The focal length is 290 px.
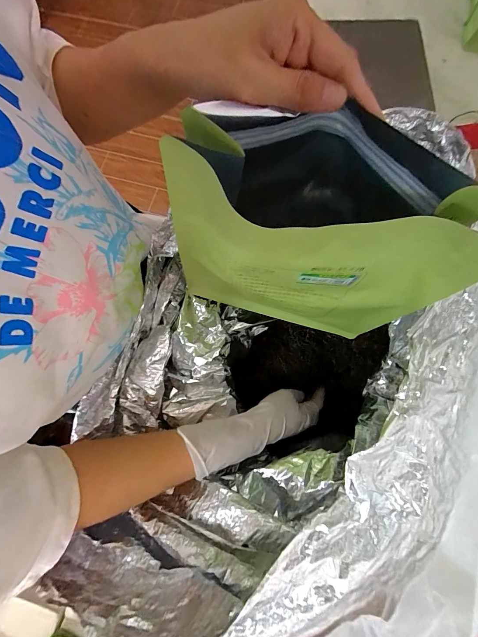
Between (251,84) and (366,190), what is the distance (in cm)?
11.8

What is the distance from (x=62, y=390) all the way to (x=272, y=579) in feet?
0.636

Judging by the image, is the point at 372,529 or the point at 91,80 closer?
the point at 372,529

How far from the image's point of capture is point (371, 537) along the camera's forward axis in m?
0.197

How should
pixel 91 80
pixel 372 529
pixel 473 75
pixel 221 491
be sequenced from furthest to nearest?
pixel 473 75 > pixel 221 491 > pixel 91 80 > pixel 372 529

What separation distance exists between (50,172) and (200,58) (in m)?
0.125

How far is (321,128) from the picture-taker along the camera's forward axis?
19.8cm

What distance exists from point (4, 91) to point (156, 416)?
32.5 centimetres

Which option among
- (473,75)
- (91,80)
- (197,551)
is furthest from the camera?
(473,75)

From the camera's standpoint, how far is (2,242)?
18.4cm

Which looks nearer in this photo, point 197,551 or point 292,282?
point 292,282

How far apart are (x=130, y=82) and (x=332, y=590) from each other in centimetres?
37.9

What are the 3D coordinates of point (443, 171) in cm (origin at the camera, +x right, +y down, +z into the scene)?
(12.2, -8.8, 15.8)

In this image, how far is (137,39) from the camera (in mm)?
183

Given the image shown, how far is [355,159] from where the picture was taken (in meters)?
0.204

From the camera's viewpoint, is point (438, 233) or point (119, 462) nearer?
point (438, 233)

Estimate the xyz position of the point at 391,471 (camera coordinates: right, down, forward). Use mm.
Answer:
(107, 105, 203)

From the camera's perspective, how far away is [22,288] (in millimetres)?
198

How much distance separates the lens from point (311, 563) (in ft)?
0.616

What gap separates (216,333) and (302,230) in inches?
8.79

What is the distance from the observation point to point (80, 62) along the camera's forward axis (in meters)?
0.223

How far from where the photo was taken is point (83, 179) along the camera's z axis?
0.722ft

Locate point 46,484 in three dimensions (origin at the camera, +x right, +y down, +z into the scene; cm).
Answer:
(-16.4, 14.0, 26.4)
